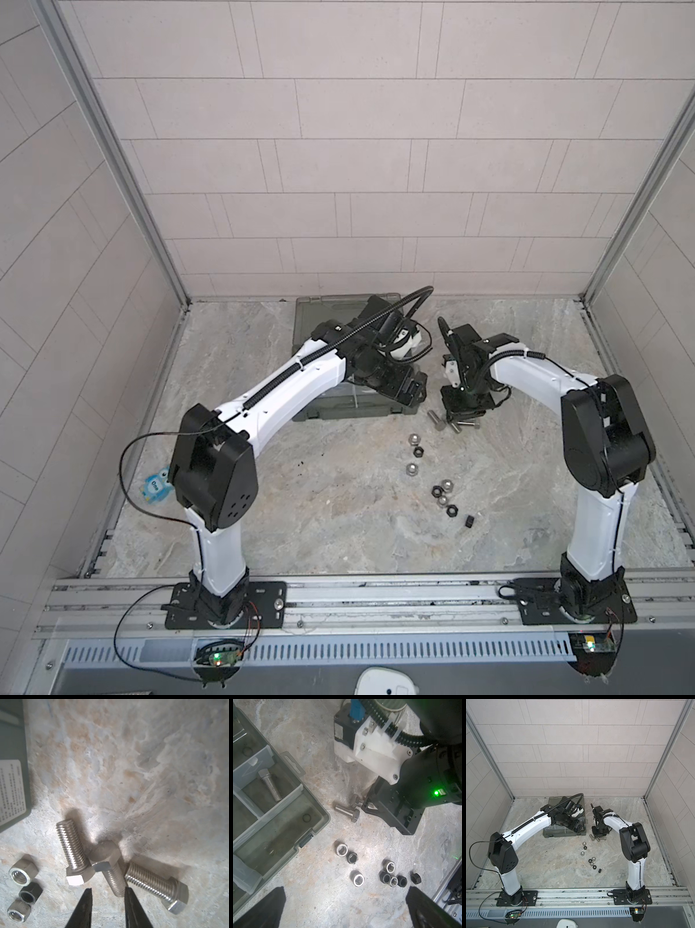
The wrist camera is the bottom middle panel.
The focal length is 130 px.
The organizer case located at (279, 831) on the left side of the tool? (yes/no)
yes
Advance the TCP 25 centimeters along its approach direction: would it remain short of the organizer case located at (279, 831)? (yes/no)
no
